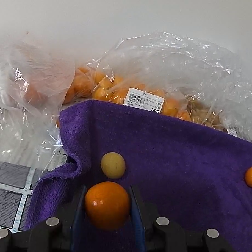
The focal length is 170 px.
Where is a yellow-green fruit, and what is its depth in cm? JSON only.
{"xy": [113, 165], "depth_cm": 15.3}
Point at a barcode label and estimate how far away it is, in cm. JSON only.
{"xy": [143, 100], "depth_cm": 24.5}
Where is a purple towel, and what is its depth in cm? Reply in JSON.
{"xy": [178, 148], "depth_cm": 21.1}
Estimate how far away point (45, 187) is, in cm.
10.7
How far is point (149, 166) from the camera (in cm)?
18.3
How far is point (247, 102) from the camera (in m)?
0.26
